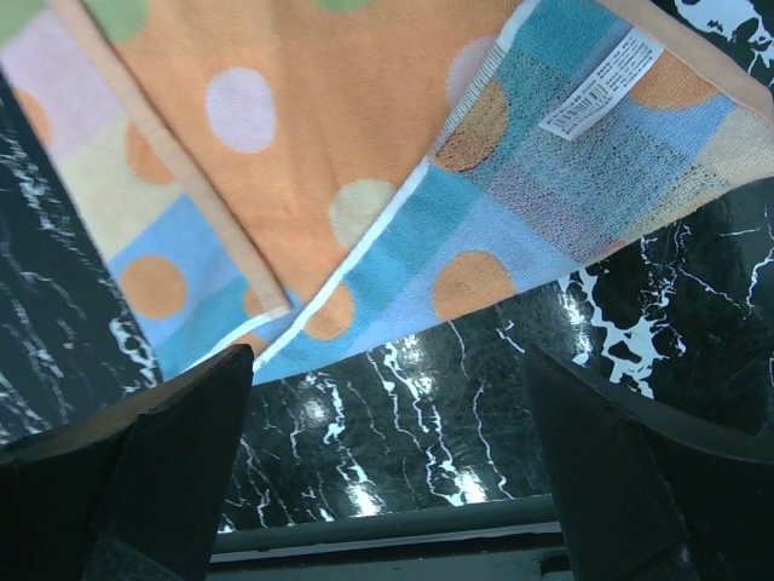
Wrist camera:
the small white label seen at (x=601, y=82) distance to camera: 7 in
